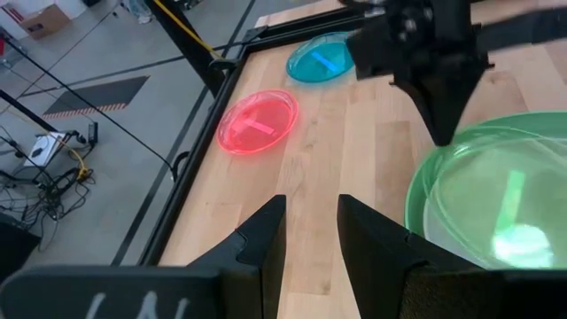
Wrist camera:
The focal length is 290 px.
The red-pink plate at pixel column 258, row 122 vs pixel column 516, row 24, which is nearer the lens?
Pixel column 516, row 24, I think.
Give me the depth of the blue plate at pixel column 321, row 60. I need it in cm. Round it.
Estimated at 61 cm.
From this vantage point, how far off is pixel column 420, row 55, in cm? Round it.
25 cm from the camera.
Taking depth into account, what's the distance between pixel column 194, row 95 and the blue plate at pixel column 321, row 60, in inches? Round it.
roughly 96 in
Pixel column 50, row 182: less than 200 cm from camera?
no
